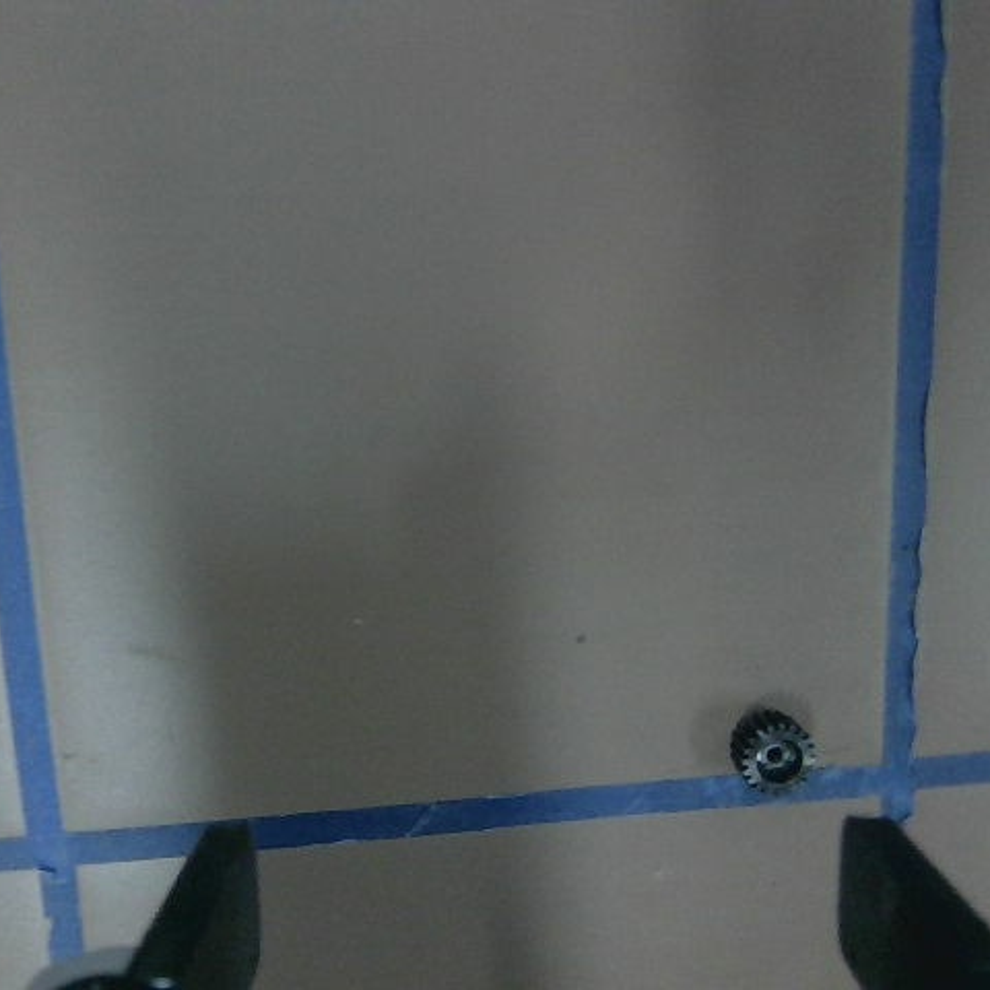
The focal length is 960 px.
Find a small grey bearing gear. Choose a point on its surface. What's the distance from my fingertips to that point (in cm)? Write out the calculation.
Where the fingertips would meet: pixel (541, 841), depth ≈ 16.0 cm
Small grey bearing gear: pixel (776, 757), depth ≈ 27.2 cm
Ahead = object depth - fingertip depth = 27.2 - 16.0 = 11.2 cm
Right of the fingertips ≈ 7.5 cm
Down from the fingertips ≈ 1.6 cm
Distance = √(ahead² + right² + down²) = √(11.2² + 7.5² + 1.6²) = 13.6 cm
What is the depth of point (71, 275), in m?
0.243
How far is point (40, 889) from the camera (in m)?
0.270
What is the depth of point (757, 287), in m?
0.254
